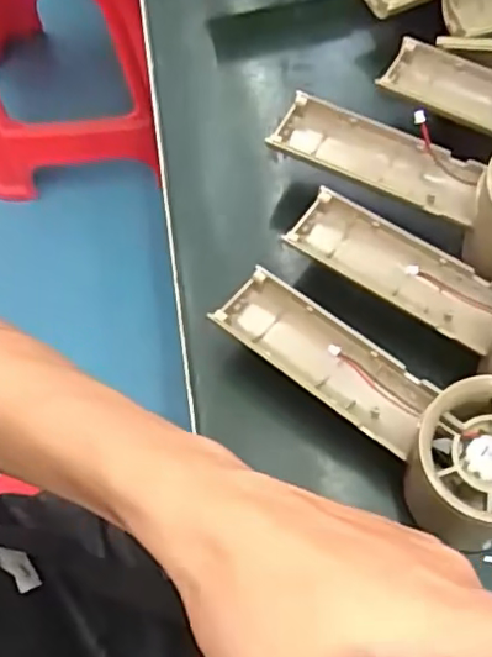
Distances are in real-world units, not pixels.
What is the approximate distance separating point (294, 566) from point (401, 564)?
0.032 m

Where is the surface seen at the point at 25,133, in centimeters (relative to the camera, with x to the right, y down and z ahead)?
(-34.8, -30.0, 127.1)

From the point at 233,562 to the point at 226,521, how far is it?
0.014 m

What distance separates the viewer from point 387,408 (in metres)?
0.295

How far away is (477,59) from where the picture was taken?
378 mm

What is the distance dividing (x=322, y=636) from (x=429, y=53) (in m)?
0.306

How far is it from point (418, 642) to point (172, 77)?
0.348 metres

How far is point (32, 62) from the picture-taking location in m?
1.673

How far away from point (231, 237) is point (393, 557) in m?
0.215

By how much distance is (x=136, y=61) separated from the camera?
1.166 meters

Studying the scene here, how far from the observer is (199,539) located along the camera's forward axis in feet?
0.681

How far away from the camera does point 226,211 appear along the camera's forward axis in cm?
38.8

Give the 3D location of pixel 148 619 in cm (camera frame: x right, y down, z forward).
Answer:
(-6.5, 19.5, 46.4)

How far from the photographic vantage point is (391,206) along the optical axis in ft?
1.126

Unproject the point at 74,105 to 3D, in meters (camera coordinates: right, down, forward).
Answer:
(-0.365, -0.470, 1.728)

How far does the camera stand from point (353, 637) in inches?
7.08

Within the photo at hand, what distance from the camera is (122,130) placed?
1.248m
